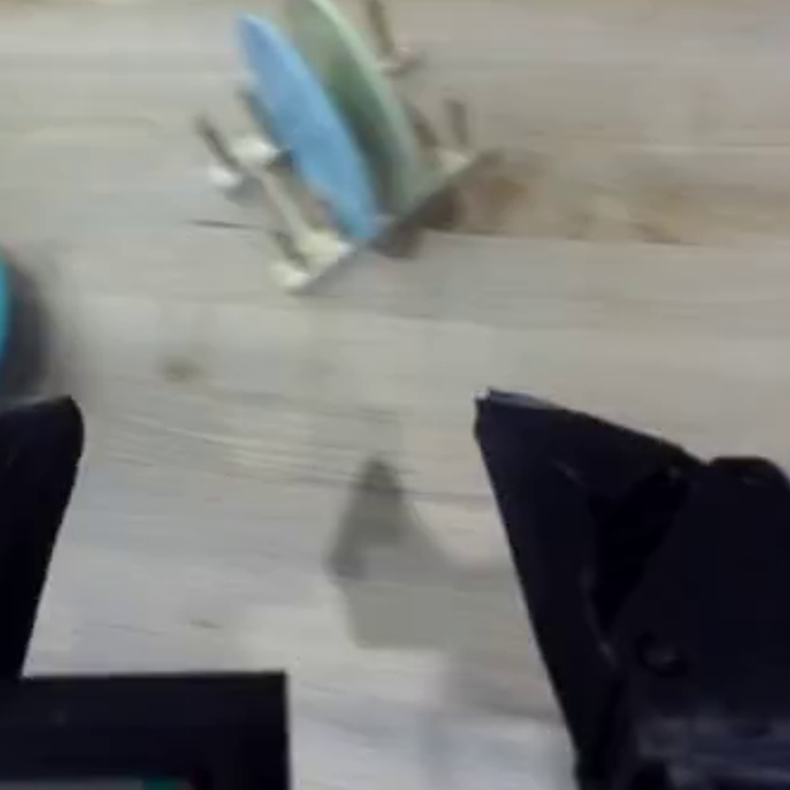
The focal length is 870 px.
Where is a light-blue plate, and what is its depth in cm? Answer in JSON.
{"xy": [339, 179], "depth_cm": 38.5}
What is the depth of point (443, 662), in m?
0.406
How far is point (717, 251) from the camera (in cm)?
41.1
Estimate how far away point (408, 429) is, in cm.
43.2
